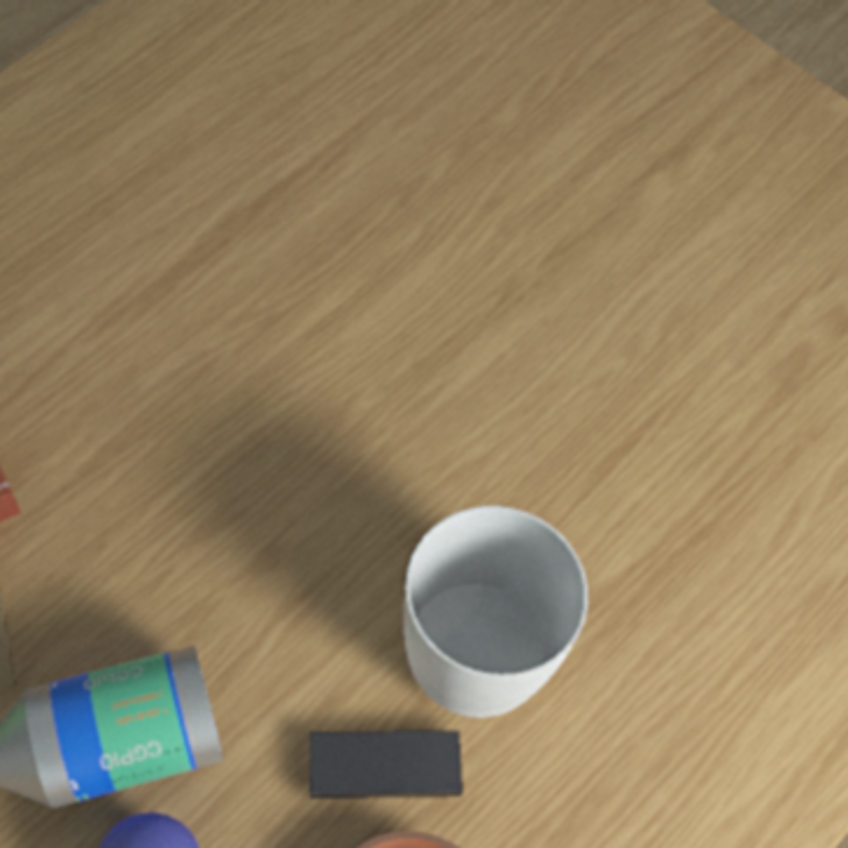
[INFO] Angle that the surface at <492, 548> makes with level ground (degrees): 86°
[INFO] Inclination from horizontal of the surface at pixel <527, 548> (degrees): 88°
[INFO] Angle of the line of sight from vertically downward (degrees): 28°
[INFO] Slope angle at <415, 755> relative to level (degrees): 0°
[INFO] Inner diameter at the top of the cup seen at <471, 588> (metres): 0.09 meters
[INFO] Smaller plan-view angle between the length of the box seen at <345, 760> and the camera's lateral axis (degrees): 3°
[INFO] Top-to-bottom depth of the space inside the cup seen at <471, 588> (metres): 0.10 meters
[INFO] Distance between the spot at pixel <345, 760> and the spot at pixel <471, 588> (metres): 0.13 meters
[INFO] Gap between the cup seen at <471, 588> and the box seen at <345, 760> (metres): 0.01 meters
